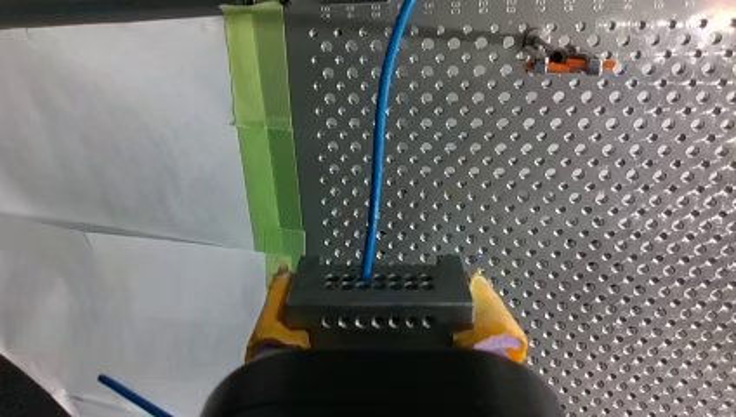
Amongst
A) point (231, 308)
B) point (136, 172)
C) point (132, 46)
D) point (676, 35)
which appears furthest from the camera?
point (231, 308)

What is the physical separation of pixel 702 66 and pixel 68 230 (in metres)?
0.58

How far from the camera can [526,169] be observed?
0.43 m

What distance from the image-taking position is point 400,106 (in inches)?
16.60

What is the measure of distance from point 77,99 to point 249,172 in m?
0.17

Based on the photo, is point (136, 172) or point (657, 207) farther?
point (136, 172)

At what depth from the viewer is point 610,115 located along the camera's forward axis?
397 millimetres

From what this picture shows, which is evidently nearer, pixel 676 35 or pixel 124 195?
pixel 676 35

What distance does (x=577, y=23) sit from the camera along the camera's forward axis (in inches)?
14.87

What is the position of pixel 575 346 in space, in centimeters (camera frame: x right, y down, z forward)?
(18.6, 11.2, 47.6)

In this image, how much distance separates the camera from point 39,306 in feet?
1.95

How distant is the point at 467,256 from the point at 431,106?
137 millimetres

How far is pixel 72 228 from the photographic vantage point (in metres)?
0.54

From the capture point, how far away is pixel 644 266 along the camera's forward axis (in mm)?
440

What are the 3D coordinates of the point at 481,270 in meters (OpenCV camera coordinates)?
(0.100, 0.042, 0.468)

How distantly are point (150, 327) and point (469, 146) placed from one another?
39.6cm

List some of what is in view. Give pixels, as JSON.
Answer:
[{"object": "connector", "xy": [379, 294]}, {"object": "cable", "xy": [382, 131]}]

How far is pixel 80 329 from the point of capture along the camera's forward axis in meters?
0.60
